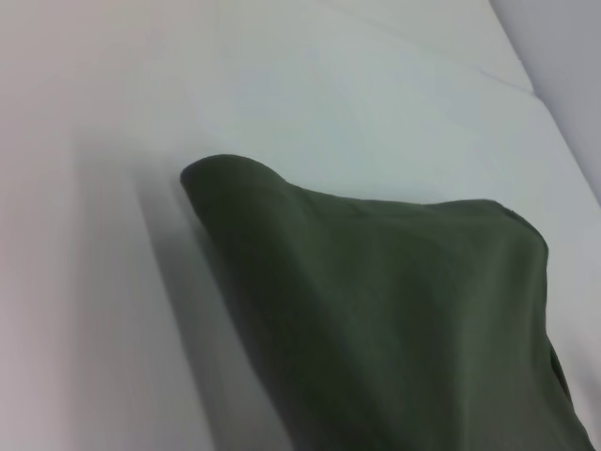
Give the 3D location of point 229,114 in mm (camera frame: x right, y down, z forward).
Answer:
(-35, -63, 313)

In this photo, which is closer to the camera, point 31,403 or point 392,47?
point 31,403

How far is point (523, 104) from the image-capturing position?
2.413ft

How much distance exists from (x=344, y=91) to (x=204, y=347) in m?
0.249

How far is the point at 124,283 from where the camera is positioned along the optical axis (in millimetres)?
220

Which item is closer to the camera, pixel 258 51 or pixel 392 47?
pixel 258 51

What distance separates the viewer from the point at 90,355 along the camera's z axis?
0.198m

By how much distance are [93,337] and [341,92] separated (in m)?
0.273

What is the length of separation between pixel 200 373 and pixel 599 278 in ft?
1.779

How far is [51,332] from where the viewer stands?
0.631 feet

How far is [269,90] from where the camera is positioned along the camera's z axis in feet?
1.149

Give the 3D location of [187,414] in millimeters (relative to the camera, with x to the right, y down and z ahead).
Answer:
(-39, 69, 212)

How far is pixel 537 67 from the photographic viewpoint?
2.689ft

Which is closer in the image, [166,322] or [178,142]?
[166,322]

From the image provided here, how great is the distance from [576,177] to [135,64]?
0.642m

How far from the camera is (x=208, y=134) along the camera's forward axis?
293mm

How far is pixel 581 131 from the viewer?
784 millimetres
